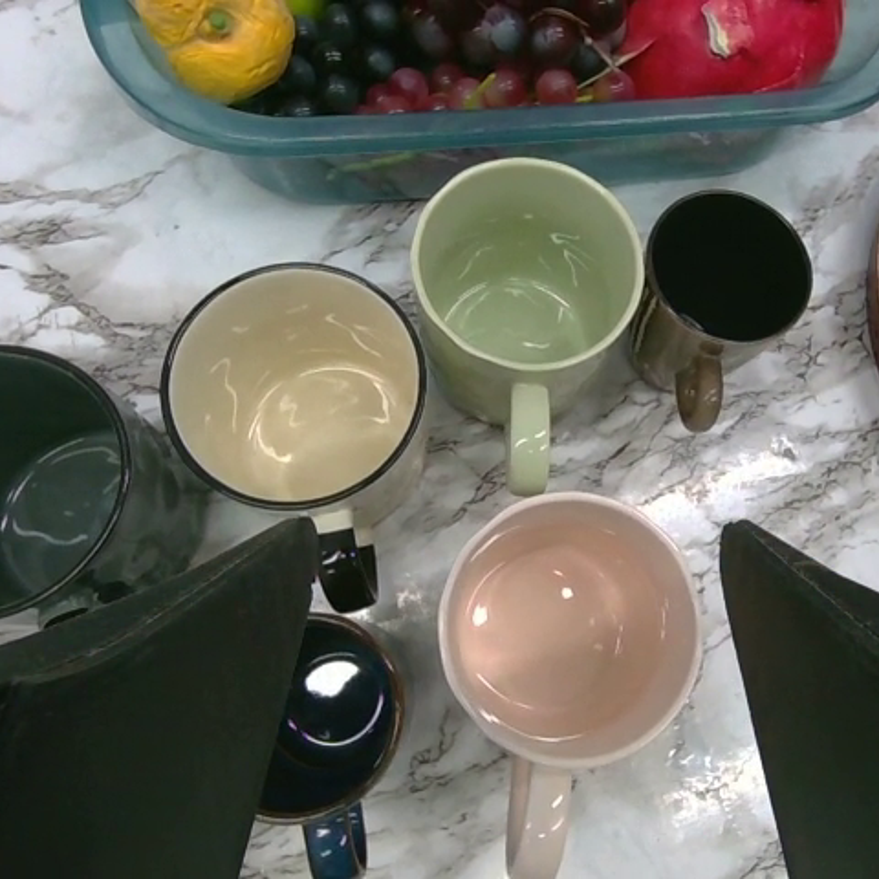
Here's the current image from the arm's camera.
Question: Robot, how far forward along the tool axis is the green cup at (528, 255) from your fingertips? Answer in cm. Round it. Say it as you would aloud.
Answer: nineteen centimetres

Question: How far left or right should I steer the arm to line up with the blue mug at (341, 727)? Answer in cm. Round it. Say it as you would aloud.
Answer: left: seven centimetres

